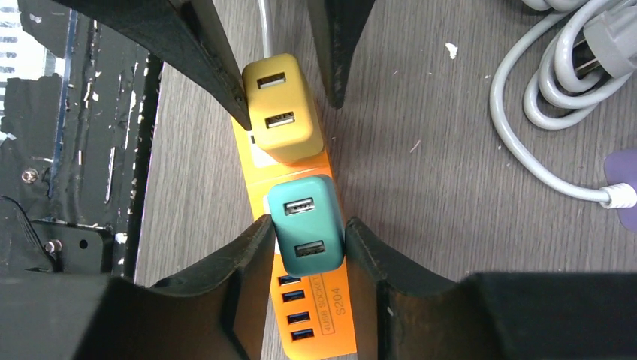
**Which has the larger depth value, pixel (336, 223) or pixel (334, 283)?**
pixel (334, 283)

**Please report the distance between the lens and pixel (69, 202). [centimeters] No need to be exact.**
about 23 centimetres

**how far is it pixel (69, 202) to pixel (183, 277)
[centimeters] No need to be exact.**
about 20 centimetres

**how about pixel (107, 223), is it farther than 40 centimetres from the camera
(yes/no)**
no

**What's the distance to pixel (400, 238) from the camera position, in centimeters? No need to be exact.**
about 20 centimetres

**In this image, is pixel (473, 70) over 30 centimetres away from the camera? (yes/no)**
no

